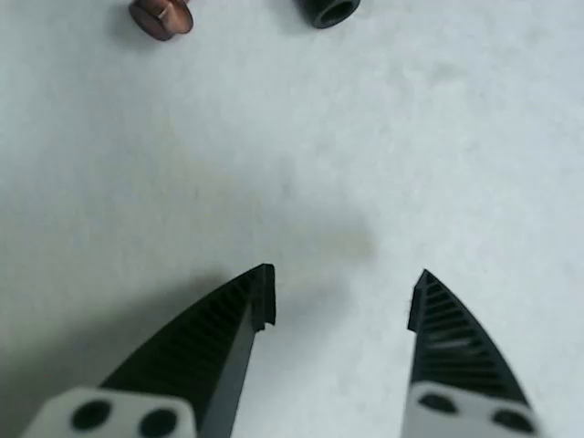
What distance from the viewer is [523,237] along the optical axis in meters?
0.151

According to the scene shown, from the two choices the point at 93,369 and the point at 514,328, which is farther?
the point at 514,328

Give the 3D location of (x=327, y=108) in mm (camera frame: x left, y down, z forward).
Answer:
(-13, -36, 142)

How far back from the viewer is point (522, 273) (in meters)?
0.150

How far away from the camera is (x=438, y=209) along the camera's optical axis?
5.74 inches

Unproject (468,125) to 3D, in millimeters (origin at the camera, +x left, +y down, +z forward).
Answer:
(-64, -32, 149)

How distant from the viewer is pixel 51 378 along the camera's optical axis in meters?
0.127

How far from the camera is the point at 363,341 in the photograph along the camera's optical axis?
14.0 cm

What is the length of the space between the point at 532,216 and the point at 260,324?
0.107 m

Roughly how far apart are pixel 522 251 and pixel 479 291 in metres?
0.022

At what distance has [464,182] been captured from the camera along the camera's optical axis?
0.148 meters

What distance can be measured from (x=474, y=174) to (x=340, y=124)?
5.2 centimetres

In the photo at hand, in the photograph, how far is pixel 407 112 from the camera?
14.6 centimetres

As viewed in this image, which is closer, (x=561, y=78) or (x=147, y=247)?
(x=147, y=247)

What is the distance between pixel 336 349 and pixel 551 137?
0.111m

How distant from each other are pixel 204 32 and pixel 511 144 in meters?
0.115

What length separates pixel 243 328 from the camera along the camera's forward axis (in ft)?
0.342

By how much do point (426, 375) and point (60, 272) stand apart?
0.356 ft

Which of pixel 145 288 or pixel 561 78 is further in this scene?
pixel 561 78

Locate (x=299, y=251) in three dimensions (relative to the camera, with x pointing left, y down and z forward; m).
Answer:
(-0.004, 0.013, 0.139)

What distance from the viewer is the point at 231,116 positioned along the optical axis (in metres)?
0.138
